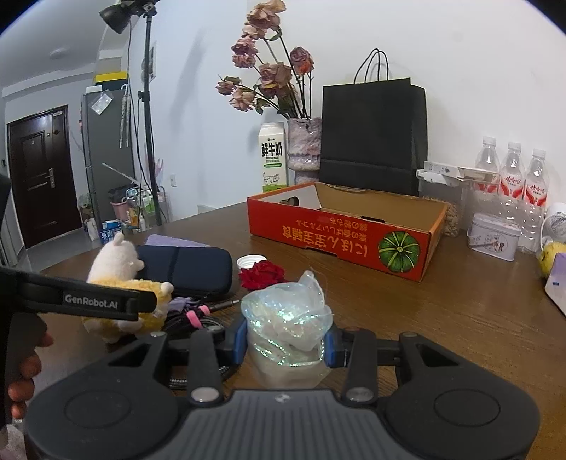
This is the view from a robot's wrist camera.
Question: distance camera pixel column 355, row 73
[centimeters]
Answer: about 57 centimetres

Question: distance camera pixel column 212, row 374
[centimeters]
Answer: about 7 centimetres

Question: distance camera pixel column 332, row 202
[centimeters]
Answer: about 61 centimetres

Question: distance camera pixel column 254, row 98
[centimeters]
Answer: about 63 centimetres

